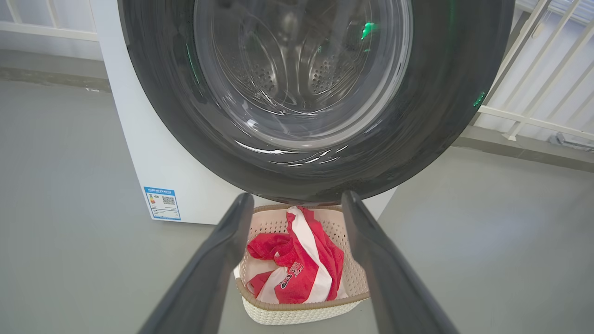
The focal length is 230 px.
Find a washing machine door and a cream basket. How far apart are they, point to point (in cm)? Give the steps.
Washing machine door: pixel (153, 93), depth ≈ 35.1 cm
Cream basket: pixel (301, 308), depth ≈ 37.0 cm
Offset across the image ≈ 42.4 cm
Depth offset = 37.0 − 35.1 = 1.9 cm
Straight-line distance = √(offset across the image² + depth offset²) = √(42.4² + 1.9²) = 42.4 cm
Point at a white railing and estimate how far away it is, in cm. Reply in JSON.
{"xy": [533, 69], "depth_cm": 124.6}
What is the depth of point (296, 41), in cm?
38.7
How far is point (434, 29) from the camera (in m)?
0.299
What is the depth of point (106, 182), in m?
0.688
